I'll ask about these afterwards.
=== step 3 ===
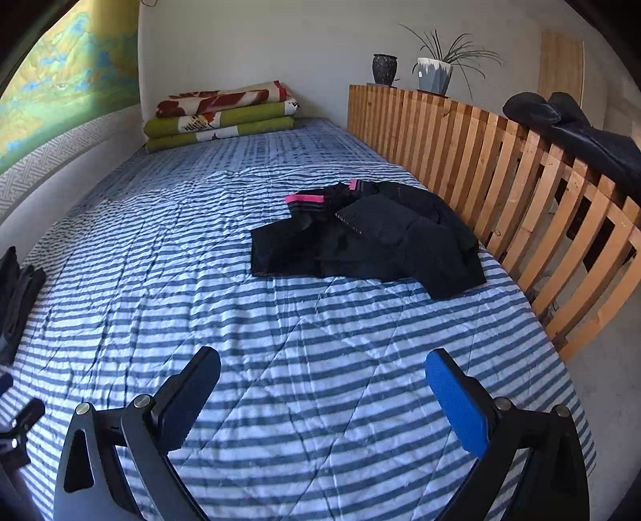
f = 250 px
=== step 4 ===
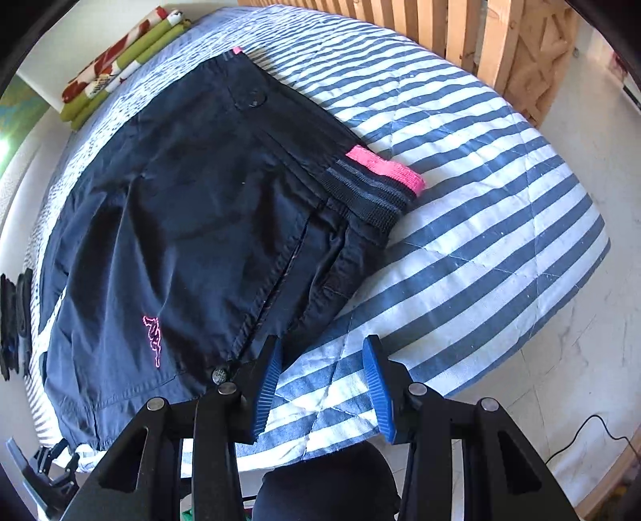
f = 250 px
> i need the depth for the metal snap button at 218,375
Judging by eye, the metal snap button at 218,375 is 12.4 centimetres from the camera.
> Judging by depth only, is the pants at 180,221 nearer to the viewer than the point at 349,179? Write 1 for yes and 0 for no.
0
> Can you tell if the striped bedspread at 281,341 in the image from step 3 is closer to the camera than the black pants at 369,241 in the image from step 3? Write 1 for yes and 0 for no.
1
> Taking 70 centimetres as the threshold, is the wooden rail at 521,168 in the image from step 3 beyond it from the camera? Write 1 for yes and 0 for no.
0
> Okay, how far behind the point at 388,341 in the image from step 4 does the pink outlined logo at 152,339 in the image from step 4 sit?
The front-to-back separation from the point at 388,341 in the image from step 4 back to the pink outlined logo at 152,339 in the image from step 4 is 2.2 centimetres.
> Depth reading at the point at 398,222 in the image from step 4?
In camera coordinates, the point at 398,222 in the image from step 4 has a depth of 12.9 centimetres.
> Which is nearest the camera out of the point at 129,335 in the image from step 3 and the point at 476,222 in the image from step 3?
Of the point at 129,335 in the image from step 3 and the point at 476,222 in the image from step 3, the lower depth value goes to the point at 129,335 in the image from step 3.
